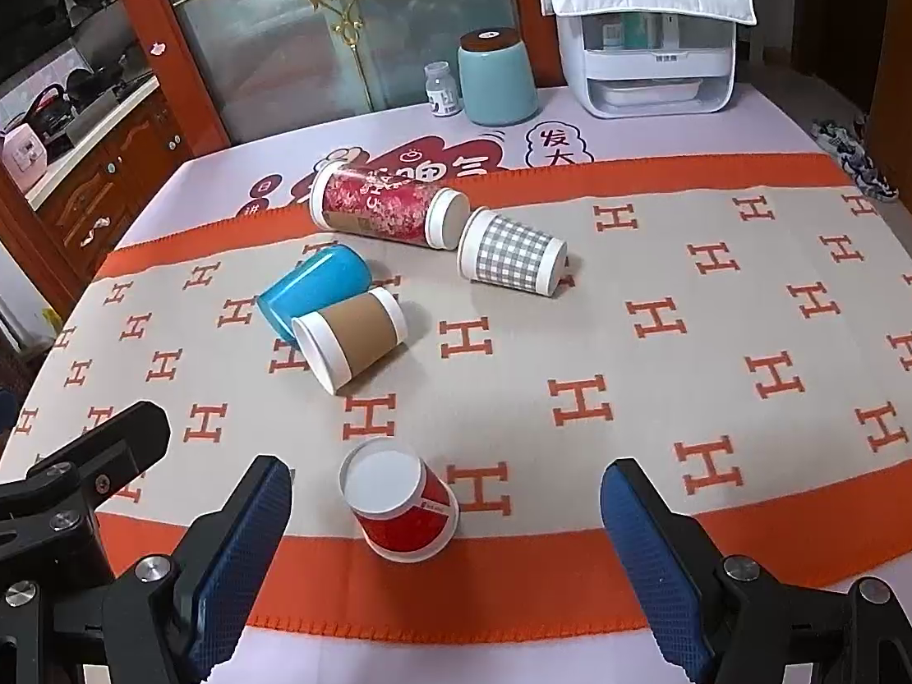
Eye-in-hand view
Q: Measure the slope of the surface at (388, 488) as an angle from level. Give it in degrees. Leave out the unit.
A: 4
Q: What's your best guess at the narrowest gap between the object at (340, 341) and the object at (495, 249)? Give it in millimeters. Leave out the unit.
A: 68
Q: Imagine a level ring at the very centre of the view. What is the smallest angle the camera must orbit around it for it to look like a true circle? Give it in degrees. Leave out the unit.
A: 41
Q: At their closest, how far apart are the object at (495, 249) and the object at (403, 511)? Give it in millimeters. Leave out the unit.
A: 191
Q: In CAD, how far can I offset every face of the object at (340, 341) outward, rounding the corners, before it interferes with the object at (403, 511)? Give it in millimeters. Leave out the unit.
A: 97
